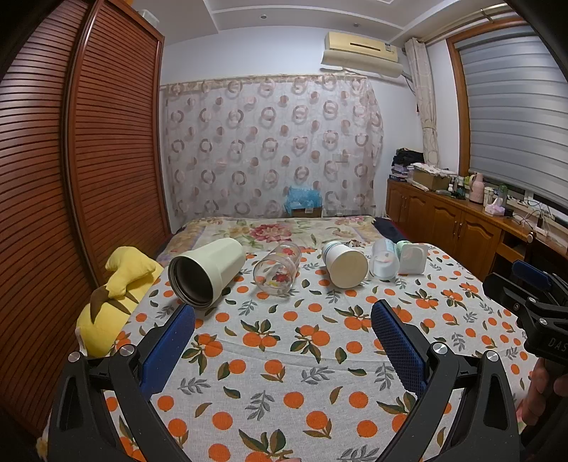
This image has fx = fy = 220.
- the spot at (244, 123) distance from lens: 1.9 meters
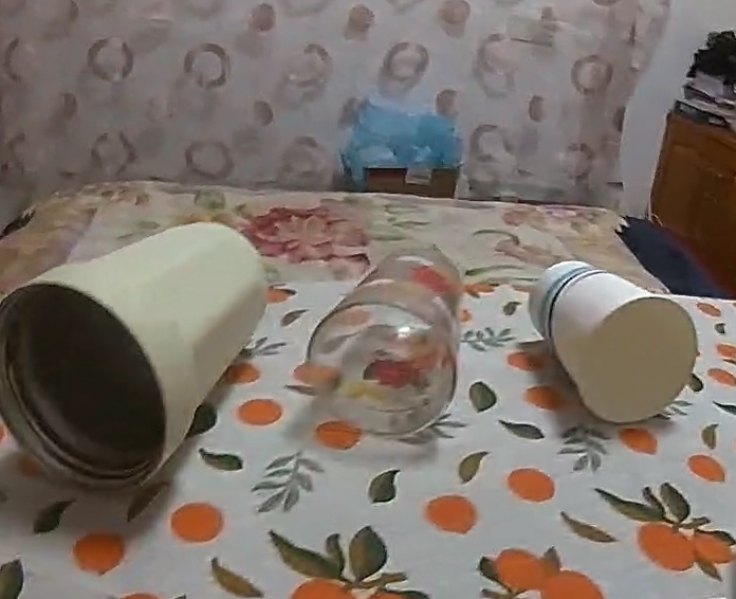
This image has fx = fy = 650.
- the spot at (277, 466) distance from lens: 0.3 meters
